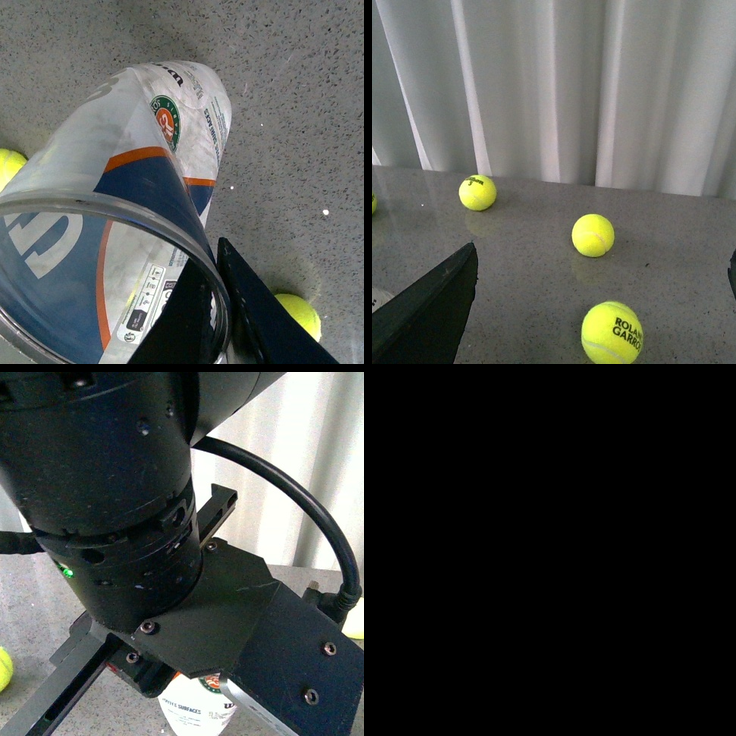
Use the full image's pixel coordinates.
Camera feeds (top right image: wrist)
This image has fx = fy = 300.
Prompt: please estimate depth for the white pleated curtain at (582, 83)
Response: 583 millimetres

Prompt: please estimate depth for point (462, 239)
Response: 526 millimetres

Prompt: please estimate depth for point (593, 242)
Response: 449 millimetres

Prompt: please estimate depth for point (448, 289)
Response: 81 millimetres

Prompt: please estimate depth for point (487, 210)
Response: 596 millimetres

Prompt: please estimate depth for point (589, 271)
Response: 453 millimetres

